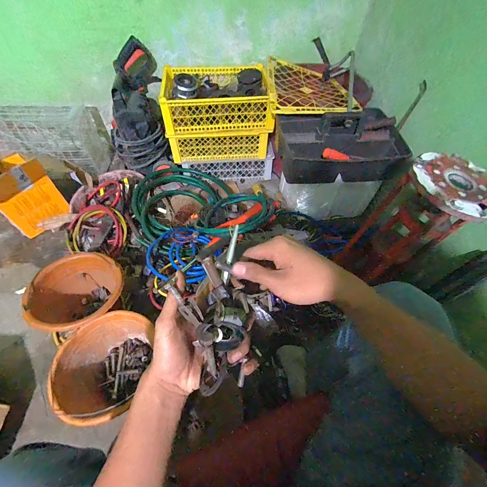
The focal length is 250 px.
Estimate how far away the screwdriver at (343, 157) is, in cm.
78.3
